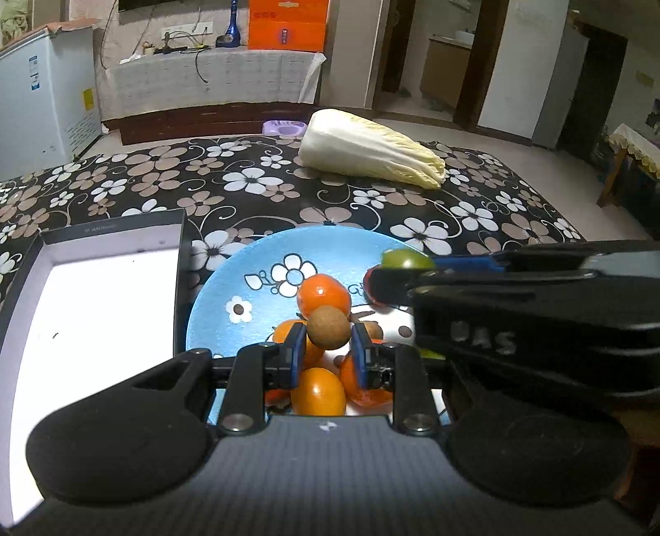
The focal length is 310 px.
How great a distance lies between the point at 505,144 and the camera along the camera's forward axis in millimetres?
2415

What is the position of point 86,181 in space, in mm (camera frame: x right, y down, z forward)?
(-374, -120, 353)

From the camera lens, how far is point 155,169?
0.39 meters

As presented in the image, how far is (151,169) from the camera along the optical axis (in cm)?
38.7

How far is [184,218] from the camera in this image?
243mm

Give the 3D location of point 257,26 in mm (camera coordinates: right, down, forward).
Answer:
(-376, -1215, 1236)

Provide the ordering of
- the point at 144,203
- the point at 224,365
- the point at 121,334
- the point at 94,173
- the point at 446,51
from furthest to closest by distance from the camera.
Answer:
1. the point at 446,51
2. the point at 94,173
3. the point at 144,203
4. the point at 121,334
5. the point at 224,365

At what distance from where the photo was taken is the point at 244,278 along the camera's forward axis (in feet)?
0.76

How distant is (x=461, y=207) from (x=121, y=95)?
181.5 centimetres

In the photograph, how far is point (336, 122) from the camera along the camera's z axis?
365mm

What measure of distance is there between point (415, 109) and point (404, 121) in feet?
1.81

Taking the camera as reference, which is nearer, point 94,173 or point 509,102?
point 94,173

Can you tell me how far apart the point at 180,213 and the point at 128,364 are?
0.14 metres

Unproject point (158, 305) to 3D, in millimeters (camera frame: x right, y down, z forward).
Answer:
(-139, 38, 221)

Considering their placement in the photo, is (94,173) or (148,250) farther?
(94,173)

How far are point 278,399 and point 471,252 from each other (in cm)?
26.2

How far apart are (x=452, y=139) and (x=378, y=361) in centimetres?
242.7

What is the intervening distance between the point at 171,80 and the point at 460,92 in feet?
8.34

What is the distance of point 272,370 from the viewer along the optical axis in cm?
9.4

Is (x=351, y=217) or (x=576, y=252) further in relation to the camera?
(x=351, y=217)

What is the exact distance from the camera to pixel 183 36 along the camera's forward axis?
1.43 metres

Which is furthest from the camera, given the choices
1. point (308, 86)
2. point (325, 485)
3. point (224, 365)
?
point (308, 86)

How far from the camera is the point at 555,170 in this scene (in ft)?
7.23
